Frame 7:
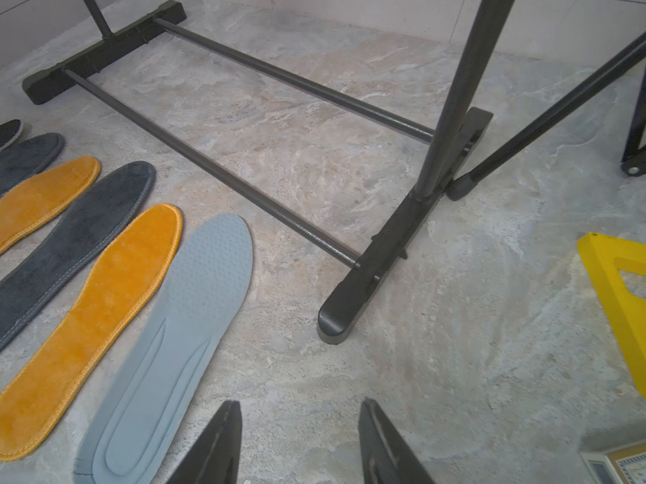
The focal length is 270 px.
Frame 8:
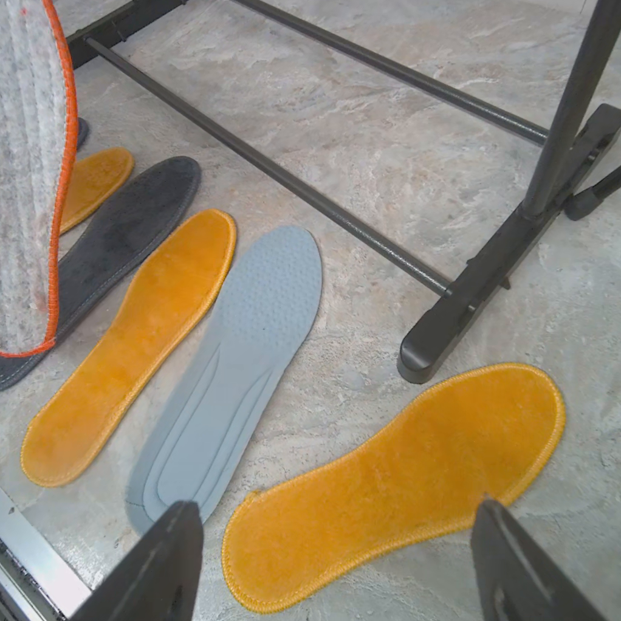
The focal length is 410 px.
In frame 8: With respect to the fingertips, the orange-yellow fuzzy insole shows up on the right side of the frame.
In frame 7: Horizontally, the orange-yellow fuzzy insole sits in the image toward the left.
